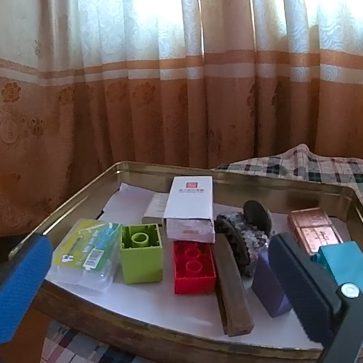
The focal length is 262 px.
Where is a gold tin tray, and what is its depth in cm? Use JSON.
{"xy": [64, 210], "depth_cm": 23.4}
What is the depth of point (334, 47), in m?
0.399
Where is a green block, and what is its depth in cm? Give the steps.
Position in the image: (141, 259)
Edge pixels: (120, 254), (163, 252)
Size in pixels = √((163 − 120)² + (254 − 252)²) = 43 px
Real size ≈ 3.1 cm
Distance from the camera = focal length × real size / size in pixels = 262 × 3.1 / 43 = 18.9 cm
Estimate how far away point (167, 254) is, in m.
0.228
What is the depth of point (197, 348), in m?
0.112
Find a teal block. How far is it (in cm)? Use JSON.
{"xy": [353, 268], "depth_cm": 14.5}
